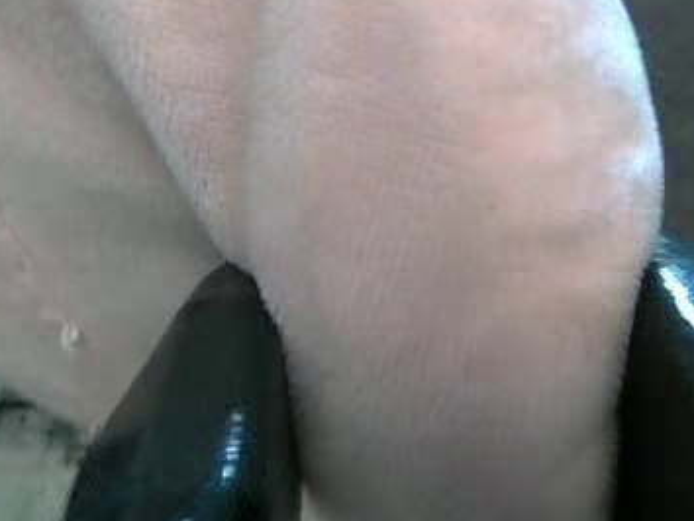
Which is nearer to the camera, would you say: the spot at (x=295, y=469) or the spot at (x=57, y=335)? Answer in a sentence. The spot at (x=295, y=469) is in front.
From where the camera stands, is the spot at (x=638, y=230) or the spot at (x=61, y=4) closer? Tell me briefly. Closer: the spot at (x=638, y=230)
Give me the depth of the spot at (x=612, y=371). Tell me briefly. Estimated at 6.5 cm.
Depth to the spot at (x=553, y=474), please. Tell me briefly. 6.6 cm from the camera.
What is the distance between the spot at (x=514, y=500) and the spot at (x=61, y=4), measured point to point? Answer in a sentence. It's about 6.7 cm.
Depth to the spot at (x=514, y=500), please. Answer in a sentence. It's roughly 6.8 cm from the lens.
